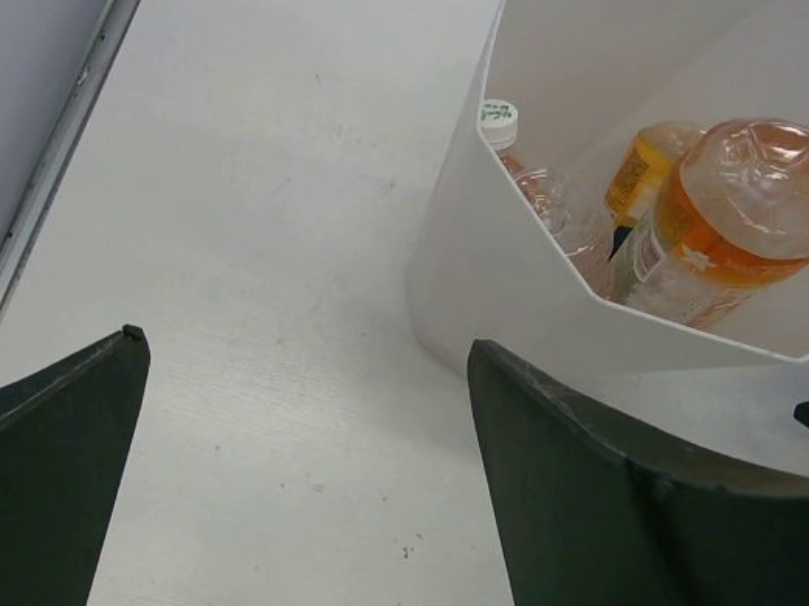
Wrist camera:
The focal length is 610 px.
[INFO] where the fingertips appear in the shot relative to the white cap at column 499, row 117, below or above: below
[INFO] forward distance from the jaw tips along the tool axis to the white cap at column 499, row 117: 20.5 cm
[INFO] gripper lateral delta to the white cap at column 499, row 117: 9.9 cm to the right
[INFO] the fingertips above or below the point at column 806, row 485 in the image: above
